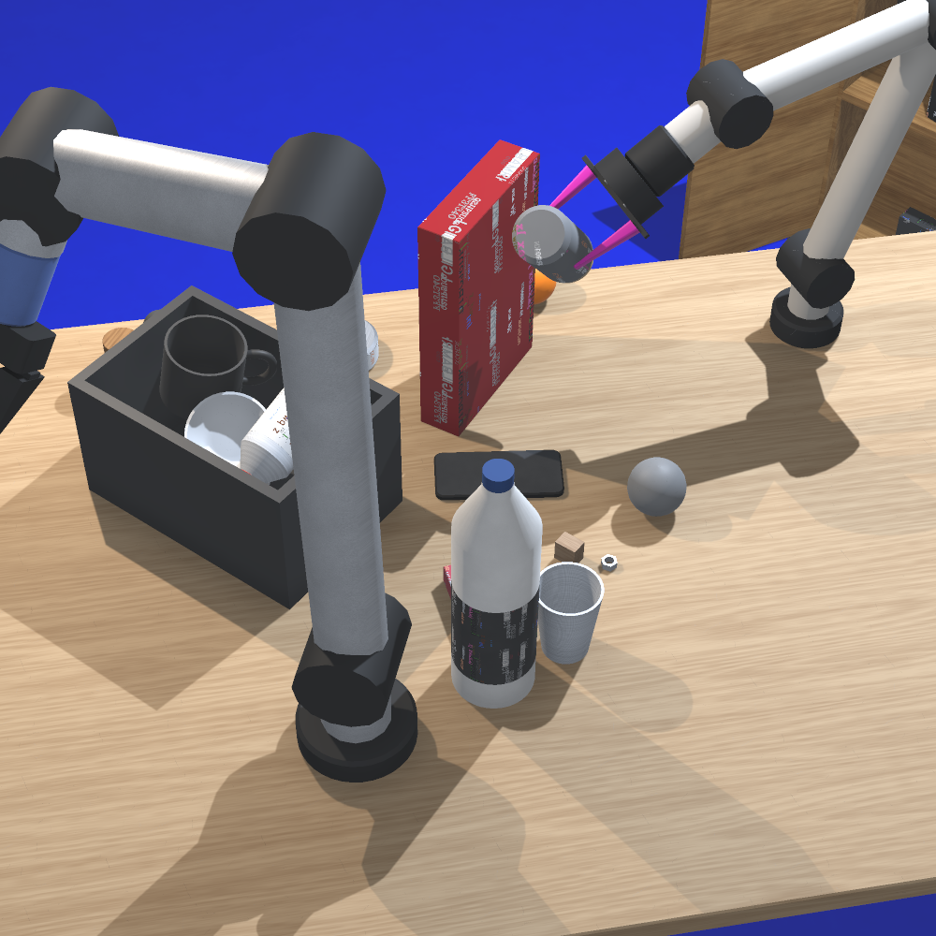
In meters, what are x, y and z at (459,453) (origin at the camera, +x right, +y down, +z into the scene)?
(-0.010, -0.017, 2.197)

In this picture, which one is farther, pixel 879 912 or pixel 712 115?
pixel 879 912

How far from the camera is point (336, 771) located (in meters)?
1.875

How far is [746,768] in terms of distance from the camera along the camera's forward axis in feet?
6.242

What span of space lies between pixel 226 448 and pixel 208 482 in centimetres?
8.1

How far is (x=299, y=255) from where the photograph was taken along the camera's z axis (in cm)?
141.1

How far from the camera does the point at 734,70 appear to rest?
2.034 metres

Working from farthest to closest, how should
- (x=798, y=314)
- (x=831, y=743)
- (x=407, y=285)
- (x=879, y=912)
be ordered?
1. (x=407, y=285)
2. (x=879, y=912)
3. (x=798, y=314)
4. (x=831, y=743)

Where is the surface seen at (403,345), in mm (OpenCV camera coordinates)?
(-79, -151, 2337)

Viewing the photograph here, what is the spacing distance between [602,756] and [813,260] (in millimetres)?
703

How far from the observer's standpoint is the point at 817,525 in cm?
213.3

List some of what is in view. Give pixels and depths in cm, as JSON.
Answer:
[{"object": "cup", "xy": [568, 610], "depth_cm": 200.9}, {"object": "jar", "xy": [551, 243], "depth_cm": 200.8}]

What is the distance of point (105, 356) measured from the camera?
2.071 m

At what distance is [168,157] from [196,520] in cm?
62.5

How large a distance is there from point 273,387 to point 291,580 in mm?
255

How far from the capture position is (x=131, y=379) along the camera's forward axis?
211.6 cm

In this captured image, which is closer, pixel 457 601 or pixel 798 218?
pixel 457 601

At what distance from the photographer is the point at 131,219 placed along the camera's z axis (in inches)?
60.45
